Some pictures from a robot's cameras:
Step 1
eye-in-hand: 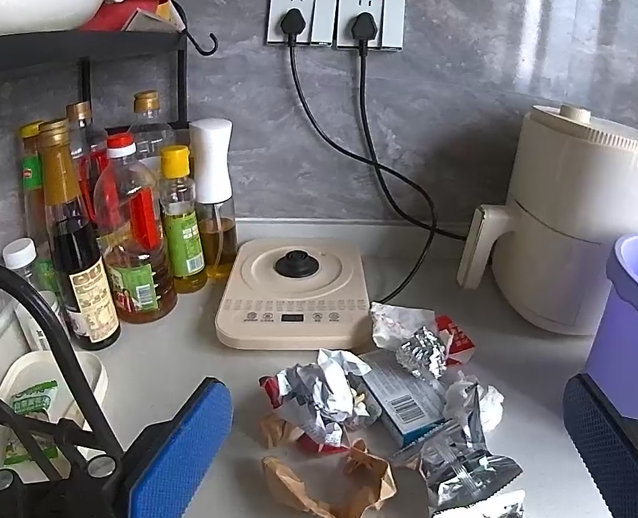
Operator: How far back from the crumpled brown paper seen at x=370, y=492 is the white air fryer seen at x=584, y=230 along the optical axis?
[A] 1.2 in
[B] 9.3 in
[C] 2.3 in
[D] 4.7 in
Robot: [D]
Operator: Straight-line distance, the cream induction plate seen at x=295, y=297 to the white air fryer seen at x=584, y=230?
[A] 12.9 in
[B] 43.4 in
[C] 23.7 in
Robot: [A]
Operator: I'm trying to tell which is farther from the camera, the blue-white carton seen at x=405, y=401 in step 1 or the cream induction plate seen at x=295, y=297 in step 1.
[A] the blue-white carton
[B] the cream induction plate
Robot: [B]
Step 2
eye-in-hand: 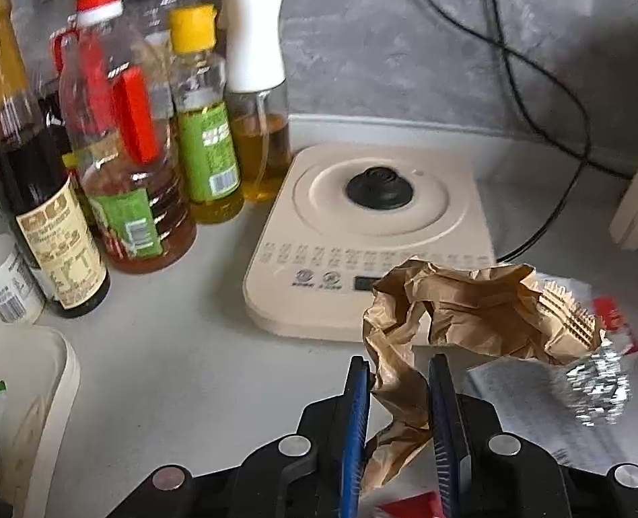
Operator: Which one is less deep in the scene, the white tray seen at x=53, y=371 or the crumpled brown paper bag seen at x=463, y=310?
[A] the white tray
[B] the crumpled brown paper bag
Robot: [B]
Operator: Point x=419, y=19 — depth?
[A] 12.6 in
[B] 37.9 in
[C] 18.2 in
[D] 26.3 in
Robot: [A]
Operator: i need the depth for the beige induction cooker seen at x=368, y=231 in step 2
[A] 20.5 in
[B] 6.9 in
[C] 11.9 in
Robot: [C]
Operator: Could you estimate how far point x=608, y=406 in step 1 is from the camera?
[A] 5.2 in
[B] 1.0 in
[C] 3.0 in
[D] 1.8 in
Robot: [C]
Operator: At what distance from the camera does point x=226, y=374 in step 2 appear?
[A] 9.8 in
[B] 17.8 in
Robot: [A]
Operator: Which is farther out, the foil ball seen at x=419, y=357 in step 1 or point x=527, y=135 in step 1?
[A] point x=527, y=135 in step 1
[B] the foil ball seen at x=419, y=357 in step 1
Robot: [A]
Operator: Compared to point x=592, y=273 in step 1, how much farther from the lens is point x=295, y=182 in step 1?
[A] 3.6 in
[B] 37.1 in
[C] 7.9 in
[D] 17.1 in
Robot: [C]
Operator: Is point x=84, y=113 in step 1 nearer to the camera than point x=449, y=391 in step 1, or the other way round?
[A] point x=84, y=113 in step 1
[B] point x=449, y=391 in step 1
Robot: [B]
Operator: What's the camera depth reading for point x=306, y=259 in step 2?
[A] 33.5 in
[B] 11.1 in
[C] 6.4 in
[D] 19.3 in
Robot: [B]
